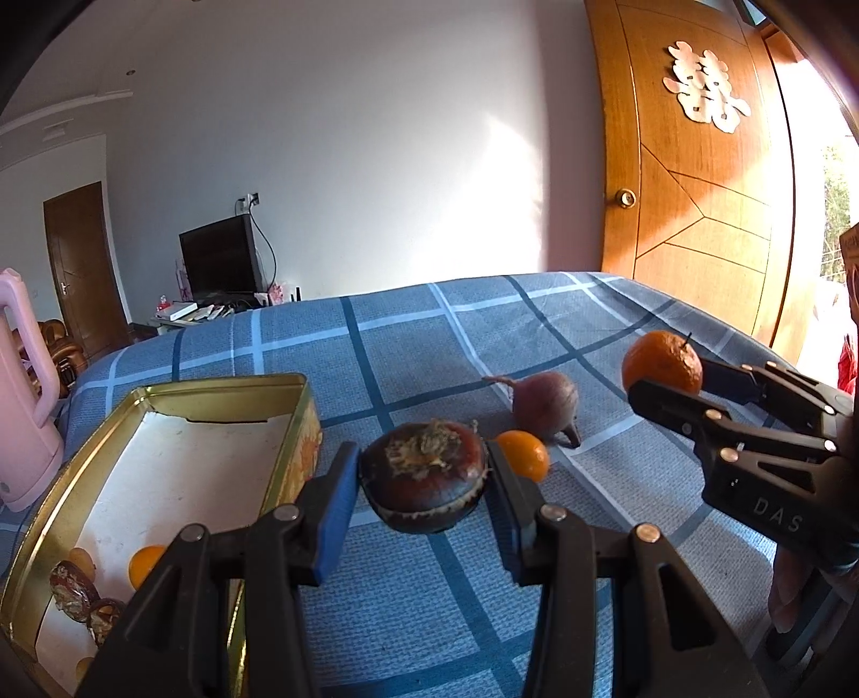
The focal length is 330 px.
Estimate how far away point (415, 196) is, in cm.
118.5
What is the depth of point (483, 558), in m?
0.153
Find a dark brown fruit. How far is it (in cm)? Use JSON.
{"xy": [422, 473], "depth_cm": 9.3}
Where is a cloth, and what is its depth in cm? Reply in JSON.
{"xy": [416, 616], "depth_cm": 12.5}
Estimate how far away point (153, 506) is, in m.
0.165
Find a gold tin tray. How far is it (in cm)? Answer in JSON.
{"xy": [248, 398], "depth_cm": 24.4}
